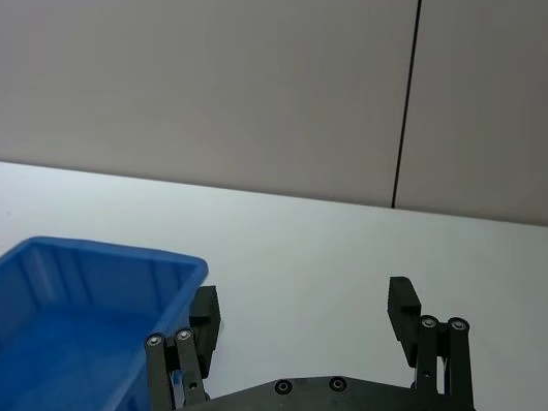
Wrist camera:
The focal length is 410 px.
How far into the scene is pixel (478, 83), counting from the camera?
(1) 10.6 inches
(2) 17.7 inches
(2)
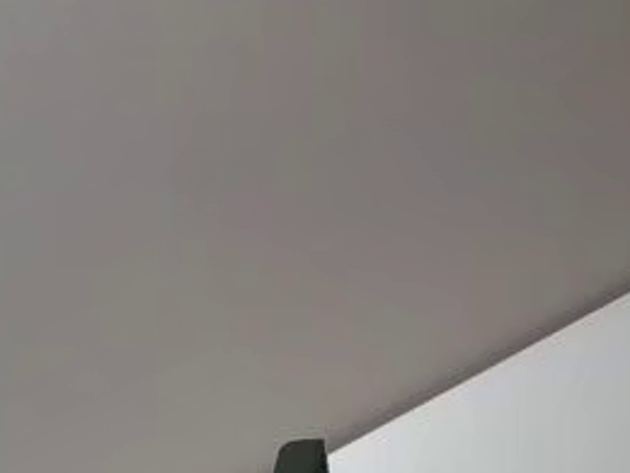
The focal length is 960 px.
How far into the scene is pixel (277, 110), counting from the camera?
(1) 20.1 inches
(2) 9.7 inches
(1)
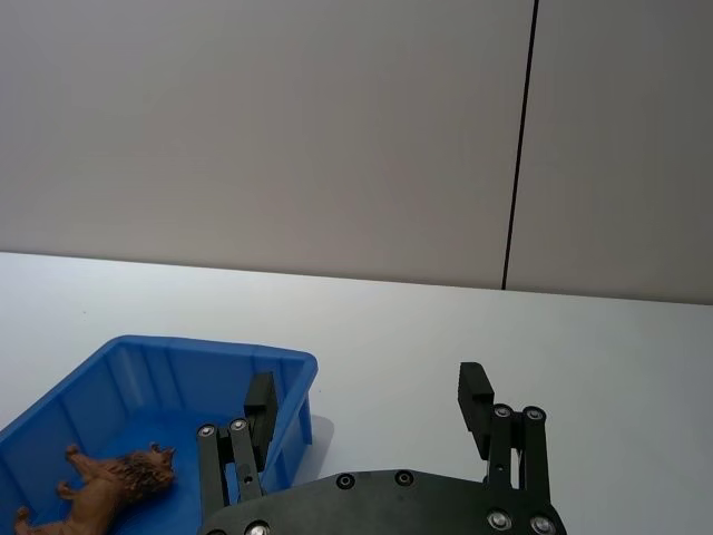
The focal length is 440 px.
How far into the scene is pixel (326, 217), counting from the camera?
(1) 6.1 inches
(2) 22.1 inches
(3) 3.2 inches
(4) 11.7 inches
(2)
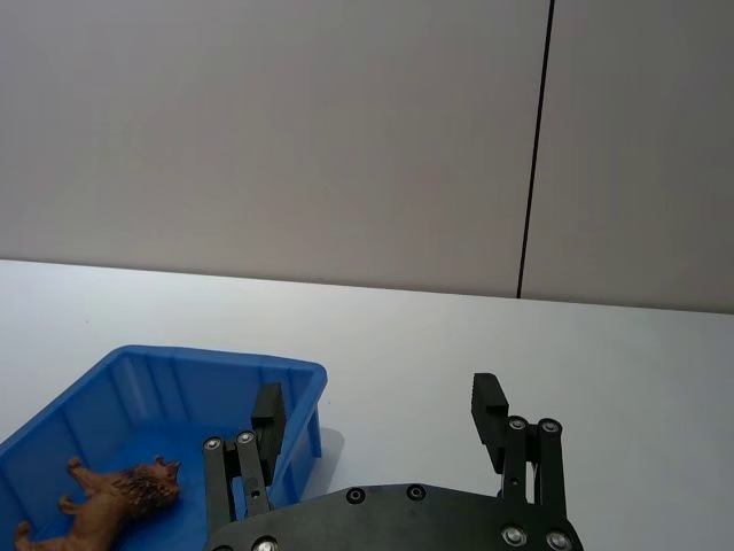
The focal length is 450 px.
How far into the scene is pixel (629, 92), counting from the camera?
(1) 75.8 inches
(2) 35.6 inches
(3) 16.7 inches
(3)
